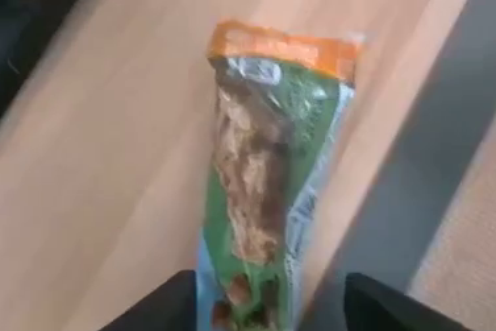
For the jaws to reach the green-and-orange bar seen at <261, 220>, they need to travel 0.003 meters left, 0.025 meters up and 0.009 meters back.
